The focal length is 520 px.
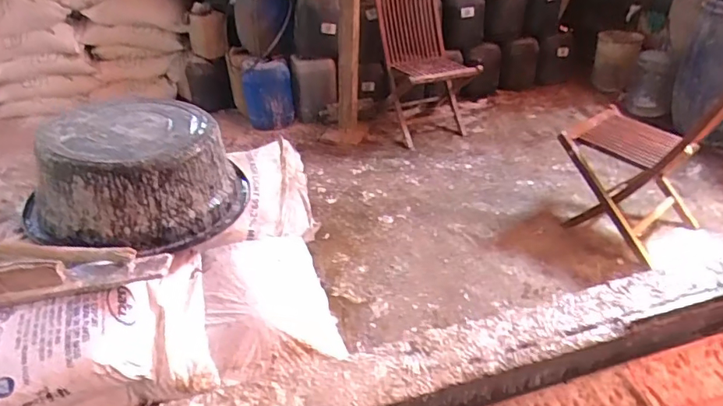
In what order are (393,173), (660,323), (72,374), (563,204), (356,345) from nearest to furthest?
(72,374), (660,323), (356,345), (563,204), (393,173)

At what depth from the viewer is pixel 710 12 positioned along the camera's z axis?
222.2 cm

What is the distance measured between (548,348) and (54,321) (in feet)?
4.098

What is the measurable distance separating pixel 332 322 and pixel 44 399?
94.1 centimetres

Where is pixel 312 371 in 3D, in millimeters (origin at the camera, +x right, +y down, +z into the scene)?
(-127, 439, 1353)

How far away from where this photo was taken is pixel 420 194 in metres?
2.586

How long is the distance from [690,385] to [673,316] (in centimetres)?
28.0

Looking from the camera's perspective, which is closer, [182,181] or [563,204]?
[182,181]

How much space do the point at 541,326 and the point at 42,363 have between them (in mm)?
1243

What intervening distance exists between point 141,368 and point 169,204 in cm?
45.1

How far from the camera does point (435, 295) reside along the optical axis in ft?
6.594

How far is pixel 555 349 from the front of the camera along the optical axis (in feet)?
4.521

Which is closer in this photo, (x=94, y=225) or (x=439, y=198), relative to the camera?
(x=94, y=225)

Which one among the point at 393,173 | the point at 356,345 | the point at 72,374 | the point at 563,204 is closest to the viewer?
the point at 72,374

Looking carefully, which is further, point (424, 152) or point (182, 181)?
point (424, 152)

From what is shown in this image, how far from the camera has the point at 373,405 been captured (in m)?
1.282

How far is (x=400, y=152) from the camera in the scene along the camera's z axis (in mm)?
2866

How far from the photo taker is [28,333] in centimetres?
124.0

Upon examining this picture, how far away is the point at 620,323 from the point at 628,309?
0.055m

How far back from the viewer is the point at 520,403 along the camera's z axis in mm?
1480

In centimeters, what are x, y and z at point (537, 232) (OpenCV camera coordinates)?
(76.6, 13.1, 226.7)

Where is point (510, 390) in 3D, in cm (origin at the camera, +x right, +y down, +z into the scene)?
(42.1, 52.9, 146.7)

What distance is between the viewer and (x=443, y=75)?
100.81 inches
